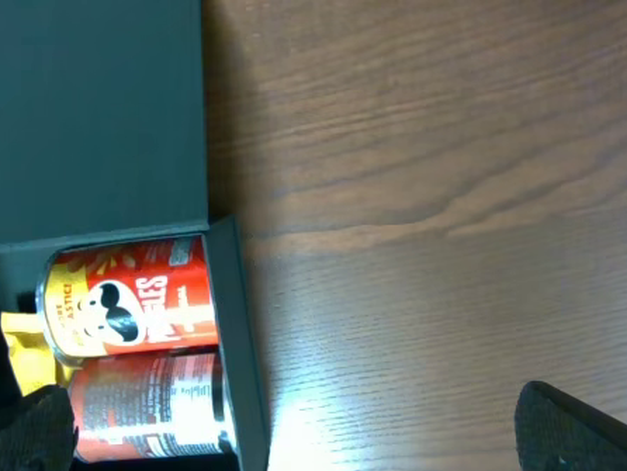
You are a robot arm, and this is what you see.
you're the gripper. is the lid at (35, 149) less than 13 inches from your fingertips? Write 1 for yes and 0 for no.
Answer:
1
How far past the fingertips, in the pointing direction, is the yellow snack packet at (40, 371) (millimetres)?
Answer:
About 168 millimetres.
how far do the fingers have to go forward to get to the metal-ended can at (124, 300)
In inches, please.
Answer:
About 5.7 inches along the axis.
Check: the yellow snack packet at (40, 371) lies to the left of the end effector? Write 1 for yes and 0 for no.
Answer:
1
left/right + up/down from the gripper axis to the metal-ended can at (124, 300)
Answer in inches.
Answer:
Shift 3.6 inches left and 2.3 inches down.
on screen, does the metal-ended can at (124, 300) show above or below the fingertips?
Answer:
The metal-ended can at (124, 300) appears above the fingertips in the picture.
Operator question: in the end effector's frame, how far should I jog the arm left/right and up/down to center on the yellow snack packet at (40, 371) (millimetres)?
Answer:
You'd move 166 millimetres left and 128 millimetres down.
